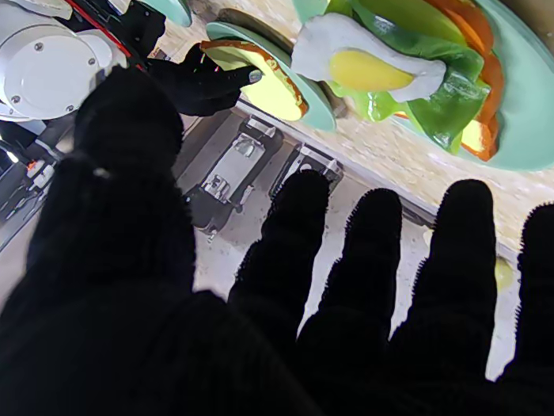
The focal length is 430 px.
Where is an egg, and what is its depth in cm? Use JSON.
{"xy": [362, 66], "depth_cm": 21.8}
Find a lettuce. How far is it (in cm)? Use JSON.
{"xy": [441, 103], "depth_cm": 23.2}
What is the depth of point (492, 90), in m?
0.223
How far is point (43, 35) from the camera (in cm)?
31.9
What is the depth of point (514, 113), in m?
0.241
